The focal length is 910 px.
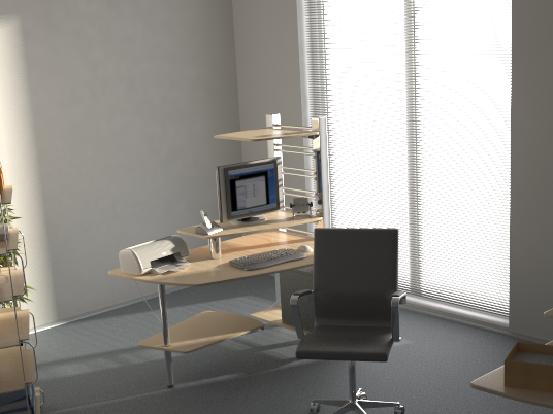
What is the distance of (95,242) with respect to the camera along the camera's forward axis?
7.26 m

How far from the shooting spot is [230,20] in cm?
790

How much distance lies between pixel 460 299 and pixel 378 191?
107 centimetres

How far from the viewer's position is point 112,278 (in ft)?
24.3

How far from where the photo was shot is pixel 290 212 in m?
6.45

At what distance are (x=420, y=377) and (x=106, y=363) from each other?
2.14 m

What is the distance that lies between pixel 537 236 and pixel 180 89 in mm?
3219

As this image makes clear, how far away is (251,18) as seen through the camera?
25.4 feet

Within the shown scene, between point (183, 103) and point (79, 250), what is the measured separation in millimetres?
1504

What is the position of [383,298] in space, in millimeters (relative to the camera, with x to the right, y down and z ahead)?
(601, 514, 5111)

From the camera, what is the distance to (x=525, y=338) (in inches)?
243

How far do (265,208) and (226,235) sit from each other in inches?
17.1

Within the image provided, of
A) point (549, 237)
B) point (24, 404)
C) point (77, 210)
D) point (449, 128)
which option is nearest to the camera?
point (24, 404)

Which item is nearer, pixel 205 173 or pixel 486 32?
pixel 486 32

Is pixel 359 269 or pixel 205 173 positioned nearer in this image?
pixel 359 269

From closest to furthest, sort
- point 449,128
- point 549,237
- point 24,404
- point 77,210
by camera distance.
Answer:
point 24,404 < point 549,237 < point 449,128 < point 77,210

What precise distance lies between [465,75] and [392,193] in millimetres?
1076

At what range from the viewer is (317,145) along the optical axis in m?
6.18

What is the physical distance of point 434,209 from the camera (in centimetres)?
670

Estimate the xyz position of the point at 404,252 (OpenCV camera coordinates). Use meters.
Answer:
(0.99, 0.35, 7.00)

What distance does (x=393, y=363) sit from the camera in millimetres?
5930

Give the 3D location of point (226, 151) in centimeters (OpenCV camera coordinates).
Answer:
(-43, -48, 804)

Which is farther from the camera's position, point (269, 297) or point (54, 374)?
point (269, 297)
